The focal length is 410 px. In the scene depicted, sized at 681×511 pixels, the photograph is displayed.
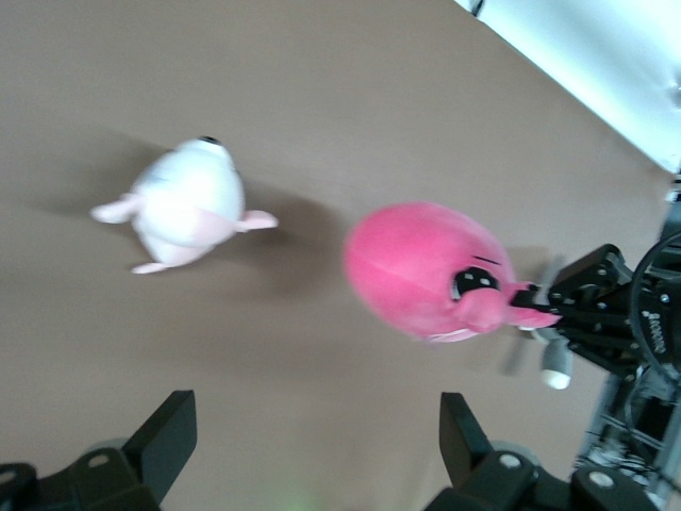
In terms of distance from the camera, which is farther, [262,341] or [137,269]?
[262,341]

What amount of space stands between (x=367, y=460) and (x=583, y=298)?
54.1 centimetres

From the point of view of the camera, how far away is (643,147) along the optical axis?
3.204 feet

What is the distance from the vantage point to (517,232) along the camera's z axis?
0.833 m

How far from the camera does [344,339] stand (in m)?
0.691

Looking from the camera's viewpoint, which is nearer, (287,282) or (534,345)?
(287,282)

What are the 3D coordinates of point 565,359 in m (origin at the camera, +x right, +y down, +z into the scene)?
(0.438, 0.196, 0.809)

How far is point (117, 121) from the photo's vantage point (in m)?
0.487

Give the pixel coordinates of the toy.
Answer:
[426, 273]

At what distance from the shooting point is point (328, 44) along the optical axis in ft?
1.920

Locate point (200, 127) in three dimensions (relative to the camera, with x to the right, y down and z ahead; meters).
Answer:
(-0.185, -0.171, 0.529)

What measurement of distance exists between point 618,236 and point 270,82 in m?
0.910

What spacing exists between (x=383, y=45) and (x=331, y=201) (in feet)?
0.823

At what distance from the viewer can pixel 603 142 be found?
0.909 m

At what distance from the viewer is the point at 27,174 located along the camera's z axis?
1.501 feet

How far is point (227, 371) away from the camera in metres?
0.608

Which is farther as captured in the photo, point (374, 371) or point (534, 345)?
point (534, 345)

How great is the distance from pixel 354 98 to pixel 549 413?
87.7cm
